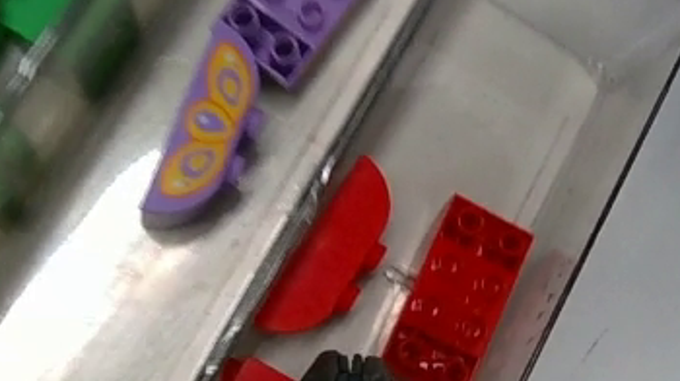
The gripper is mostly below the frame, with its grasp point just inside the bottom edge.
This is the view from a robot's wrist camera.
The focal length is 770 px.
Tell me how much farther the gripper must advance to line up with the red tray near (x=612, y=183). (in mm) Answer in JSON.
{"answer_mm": 92}
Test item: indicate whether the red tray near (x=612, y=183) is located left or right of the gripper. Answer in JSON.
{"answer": "right"}
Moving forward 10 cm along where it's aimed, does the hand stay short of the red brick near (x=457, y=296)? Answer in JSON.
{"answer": false}
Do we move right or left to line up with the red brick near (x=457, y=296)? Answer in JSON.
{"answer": "right"}
